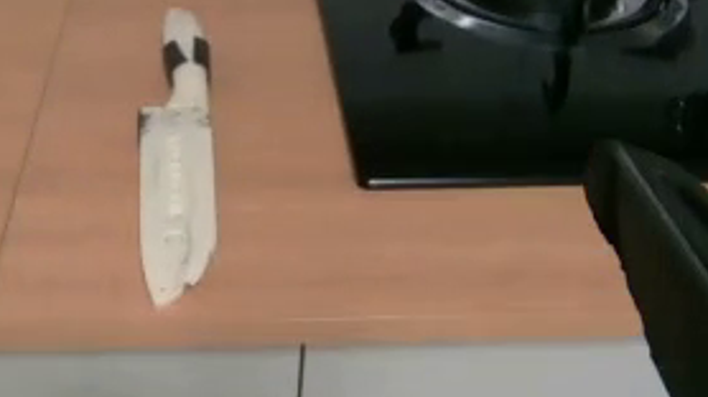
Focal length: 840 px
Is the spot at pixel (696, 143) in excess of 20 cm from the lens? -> yes
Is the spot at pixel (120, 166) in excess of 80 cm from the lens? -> no
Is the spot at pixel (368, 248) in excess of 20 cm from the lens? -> yes
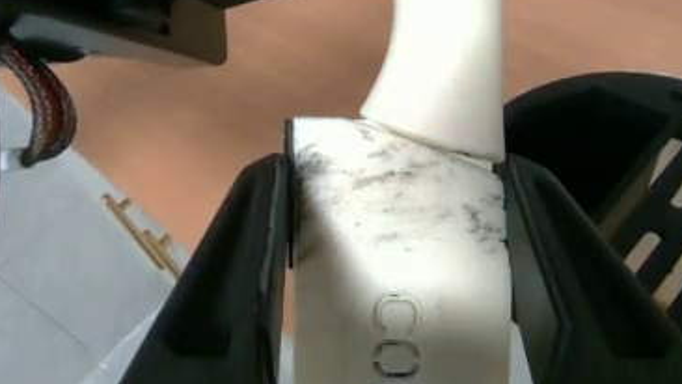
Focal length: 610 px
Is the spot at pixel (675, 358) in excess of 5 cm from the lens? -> yes
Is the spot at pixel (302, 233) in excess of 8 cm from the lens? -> yes
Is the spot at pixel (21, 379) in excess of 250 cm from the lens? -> no
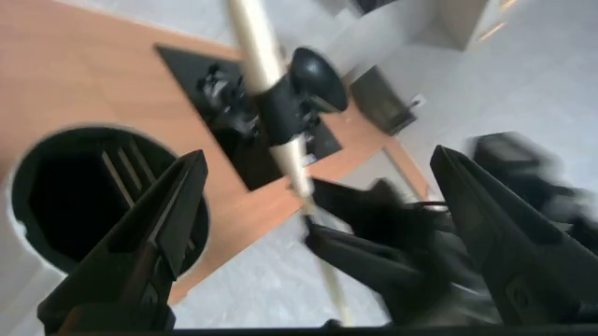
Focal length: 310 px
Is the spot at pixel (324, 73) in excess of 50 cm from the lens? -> yes
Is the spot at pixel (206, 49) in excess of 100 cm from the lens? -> no
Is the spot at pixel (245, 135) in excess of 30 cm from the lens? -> yes
